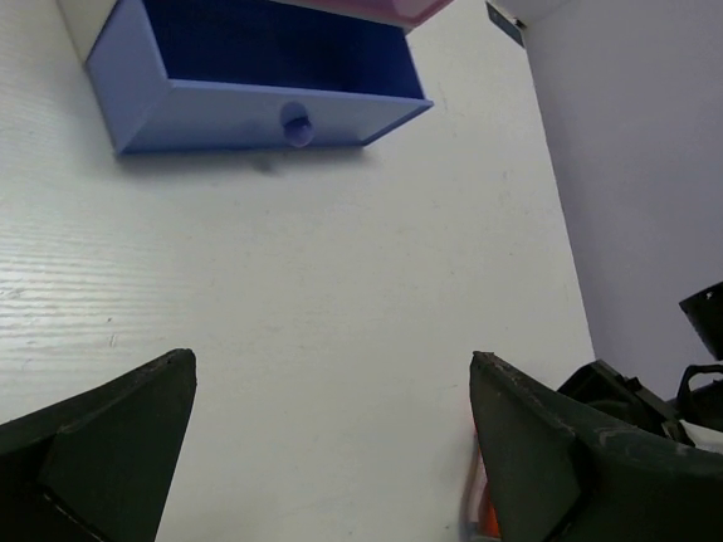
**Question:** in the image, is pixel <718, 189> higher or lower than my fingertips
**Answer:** Pixel <718, 189> is higher in the image.

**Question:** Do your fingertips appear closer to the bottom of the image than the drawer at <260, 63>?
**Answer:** Yes.

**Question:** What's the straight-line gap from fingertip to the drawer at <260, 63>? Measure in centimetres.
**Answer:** 30.4 centimetres, roughly.

